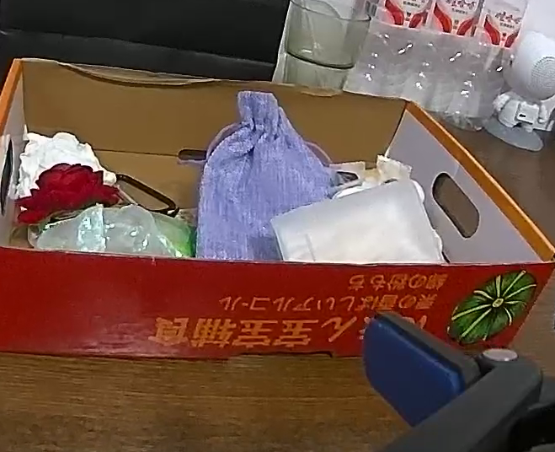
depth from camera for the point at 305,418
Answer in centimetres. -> 31.0 cm
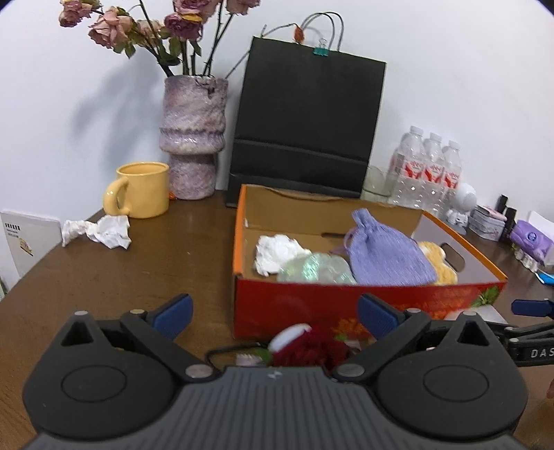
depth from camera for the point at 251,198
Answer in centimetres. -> 38.7 cm
